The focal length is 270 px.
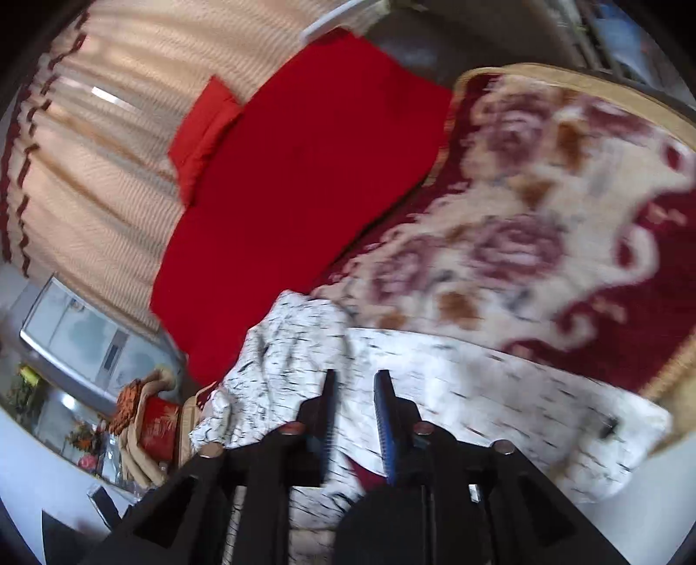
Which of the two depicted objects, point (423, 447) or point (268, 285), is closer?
point (423, 447)

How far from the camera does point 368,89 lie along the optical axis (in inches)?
19.89

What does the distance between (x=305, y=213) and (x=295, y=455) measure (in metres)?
0.651

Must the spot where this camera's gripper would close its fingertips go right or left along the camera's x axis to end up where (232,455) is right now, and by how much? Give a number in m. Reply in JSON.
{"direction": "left", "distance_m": 0.040}

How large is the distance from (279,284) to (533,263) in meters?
0.644

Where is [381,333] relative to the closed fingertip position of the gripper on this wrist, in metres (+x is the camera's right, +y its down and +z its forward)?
(0.039, 0.001, 0.226)

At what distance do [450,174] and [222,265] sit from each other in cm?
75.4

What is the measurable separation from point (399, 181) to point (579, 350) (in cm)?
49.5

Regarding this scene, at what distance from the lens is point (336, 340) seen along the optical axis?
390 mm

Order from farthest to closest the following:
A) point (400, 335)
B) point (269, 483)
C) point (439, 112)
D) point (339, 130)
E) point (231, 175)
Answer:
point (231, 175)
point (339, 130)
point (439, 112)
point (400, 335)
point (269, 483)

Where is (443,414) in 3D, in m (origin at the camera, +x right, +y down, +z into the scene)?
(0.095, 0.112, 0.248)

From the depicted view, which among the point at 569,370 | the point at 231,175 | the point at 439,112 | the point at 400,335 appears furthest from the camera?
the point at 231,175

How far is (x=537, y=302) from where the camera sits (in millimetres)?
234

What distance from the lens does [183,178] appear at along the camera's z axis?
2.496ft

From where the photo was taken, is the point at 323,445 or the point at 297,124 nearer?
the point at 323,445

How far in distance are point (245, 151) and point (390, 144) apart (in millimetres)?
428

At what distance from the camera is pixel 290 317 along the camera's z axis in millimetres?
512

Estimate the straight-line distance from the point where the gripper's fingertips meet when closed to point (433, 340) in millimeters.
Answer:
188

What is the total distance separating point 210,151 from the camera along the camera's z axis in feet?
2.191

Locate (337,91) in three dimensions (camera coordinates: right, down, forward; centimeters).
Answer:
(-3.8, -55.2, 52.1)

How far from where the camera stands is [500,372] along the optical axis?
0.220 metres

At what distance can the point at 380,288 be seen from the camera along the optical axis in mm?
445

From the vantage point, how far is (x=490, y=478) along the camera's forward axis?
0.059 m

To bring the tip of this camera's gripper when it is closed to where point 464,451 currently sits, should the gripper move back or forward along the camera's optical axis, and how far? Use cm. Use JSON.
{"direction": "back", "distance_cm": 5.8}

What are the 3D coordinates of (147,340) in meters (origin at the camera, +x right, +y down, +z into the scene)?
(-1.371, 0.236, 1.391)

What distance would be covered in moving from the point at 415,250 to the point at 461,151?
0.215 meters
